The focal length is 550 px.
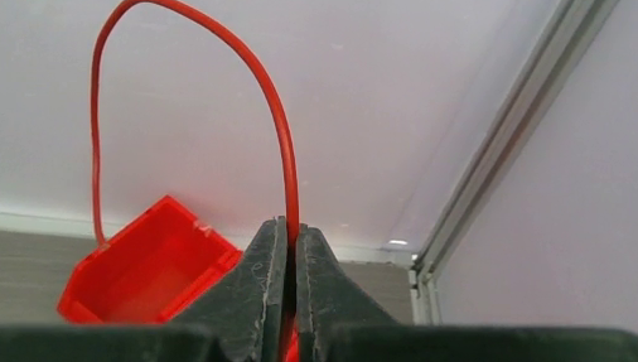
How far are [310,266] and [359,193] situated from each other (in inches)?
23.23

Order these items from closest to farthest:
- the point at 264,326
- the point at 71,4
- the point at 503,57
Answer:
1. the point at 264,326
2. the point at 71,4
3. the point at 503,57

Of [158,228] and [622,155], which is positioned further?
[158,228]

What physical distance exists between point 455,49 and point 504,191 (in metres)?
0.180

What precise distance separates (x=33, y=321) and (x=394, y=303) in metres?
0.450

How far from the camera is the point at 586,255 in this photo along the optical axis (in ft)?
1.516

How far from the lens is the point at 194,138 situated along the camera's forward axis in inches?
24.46

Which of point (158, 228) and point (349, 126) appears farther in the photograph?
point (158, 228)

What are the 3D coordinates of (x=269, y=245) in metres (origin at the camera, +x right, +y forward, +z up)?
(-0.011, 0.123, -0.014)

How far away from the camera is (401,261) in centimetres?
78.5

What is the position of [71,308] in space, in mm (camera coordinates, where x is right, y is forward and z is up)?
(-282, 610, -145)

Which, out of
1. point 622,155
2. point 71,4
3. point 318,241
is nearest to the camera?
point 318,241

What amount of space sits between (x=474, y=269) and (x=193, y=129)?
0.377m

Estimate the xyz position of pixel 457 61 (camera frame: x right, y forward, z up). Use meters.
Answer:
(0.135, 0.537, 0.118)

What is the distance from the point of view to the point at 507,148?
598 millimetres

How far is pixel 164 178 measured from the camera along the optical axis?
673mm

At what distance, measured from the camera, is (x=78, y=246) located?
0.707 m

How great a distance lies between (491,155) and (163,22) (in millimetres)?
374

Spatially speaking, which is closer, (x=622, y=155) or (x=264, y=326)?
(x=264, y=326)

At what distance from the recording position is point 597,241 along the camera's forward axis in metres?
0.452

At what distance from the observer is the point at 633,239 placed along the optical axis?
1.348 feet

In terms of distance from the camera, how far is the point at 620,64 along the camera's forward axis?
44.4 cm

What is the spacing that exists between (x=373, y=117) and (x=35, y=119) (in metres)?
0.377
